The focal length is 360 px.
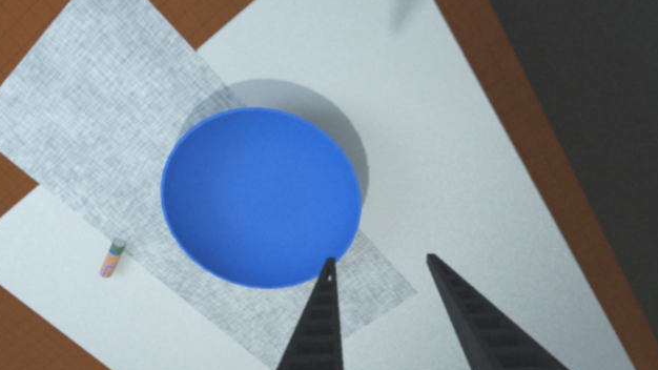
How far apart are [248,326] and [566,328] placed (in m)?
0.418

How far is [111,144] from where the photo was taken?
379mm

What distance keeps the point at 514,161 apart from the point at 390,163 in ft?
0.436

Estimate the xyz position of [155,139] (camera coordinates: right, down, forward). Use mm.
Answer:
(-182, -48, 376)

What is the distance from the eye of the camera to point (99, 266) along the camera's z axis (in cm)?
43.8

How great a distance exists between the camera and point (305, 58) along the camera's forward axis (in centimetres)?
34.6

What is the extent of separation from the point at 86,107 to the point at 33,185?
3.106 feet

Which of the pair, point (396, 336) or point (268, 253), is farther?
point (396, 336)

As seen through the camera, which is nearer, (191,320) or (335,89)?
(335,89)

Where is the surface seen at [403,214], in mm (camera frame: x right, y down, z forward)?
(85, 34, 411)

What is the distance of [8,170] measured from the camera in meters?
1.048

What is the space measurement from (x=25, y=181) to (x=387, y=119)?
1.179 m

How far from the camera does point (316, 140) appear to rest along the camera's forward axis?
1.155 feet

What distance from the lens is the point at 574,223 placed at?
111.3cm

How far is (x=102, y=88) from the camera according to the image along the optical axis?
14.05 inches

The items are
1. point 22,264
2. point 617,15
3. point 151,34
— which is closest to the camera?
point 151,34

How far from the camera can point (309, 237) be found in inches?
15.99
